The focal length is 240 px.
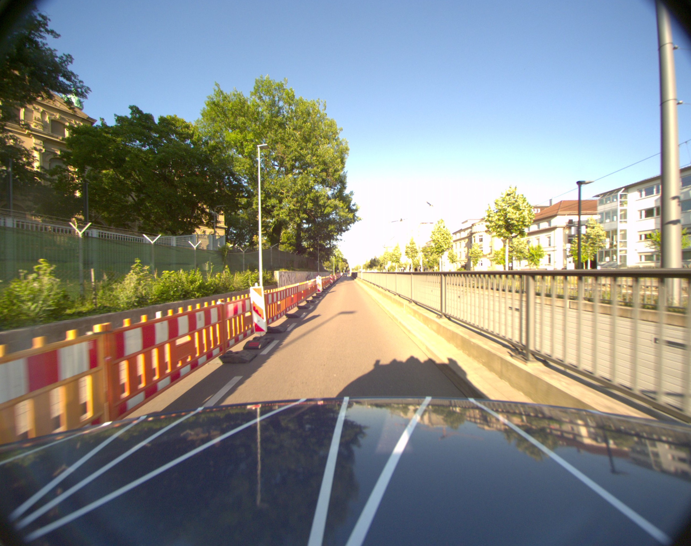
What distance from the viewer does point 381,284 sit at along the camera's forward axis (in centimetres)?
1429

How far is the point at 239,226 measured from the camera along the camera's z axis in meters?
63.8

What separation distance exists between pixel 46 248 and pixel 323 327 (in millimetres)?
7685

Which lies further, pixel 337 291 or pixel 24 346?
pixel 337 291

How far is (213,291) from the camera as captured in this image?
9.75 metres

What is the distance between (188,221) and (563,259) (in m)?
63.4

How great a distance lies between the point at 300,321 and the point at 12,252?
7.30 meters

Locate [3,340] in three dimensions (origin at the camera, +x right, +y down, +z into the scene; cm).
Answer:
(-522, 99, 369)

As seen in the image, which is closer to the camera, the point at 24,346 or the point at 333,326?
the point at 24,346

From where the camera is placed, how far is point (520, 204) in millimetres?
11927

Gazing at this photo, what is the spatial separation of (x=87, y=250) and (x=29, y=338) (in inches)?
187

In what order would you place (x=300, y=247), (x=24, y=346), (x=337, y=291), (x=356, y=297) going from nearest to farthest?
(x=24, y=346) < (x=356, y=297) < (x=337, y=291) < (x=300, y=247)

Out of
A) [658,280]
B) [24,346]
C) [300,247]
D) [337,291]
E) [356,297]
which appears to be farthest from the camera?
[300,247]

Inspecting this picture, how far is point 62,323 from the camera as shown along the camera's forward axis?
4.95 m

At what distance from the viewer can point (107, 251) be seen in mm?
7932

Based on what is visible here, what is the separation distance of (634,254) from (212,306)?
175 ft

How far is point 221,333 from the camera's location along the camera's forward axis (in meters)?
4.52

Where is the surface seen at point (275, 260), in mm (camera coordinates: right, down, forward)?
(-6617, -1384, 22440)

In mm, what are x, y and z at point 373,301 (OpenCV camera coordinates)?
(1436, 1375, 12855)

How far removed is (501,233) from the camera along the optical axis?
12.3 m

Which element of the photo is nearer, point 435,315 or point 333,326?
point 435,315

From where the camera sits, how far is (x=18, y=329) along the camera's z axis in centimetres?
392

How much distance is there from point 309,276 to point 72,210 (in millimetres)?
21056
